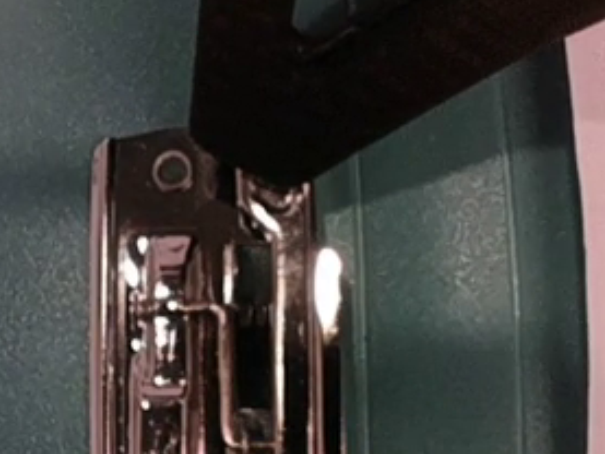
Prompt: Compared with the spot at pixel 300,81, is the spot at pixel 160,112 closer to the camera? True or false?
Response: False

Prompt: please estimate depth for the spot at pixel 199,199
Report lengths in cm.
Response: Approximately 10.2cm

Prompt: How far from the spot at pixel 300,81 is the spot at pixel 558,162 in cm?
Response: Approximately 4.4cm

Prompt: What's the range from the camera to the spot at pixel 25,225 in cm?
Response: Approximately 10.3cm

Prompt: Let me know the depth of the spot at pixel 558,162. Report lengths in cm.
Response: Approximately 10.3cm

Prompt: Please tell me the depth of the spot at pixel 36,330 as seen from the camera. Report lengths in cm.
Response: Approximately 10.0cm

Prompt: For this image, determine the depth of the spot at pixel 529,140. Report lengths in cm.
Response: Approximately 10.4cm

